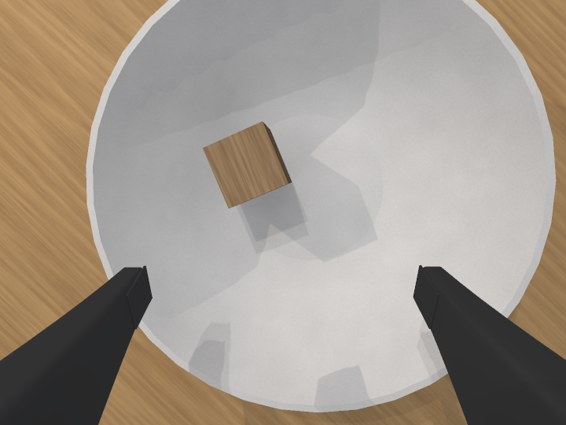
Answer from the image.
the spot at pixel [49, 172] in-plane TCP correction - 13.5 cm left; 0.3 cm up
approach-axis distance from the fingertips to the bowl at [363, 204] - 7.6 cm
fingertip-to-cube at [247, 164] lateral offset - 1.6 cm left
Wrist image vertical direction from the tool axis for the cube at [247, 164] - up
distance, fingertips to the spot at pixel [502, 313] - 9.2 cm
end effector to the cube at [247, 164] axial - 5.7 cm
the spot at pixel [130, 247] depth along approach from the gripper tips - 4.3 cm
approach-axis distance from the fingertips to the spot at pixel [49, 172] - 9.9 cm
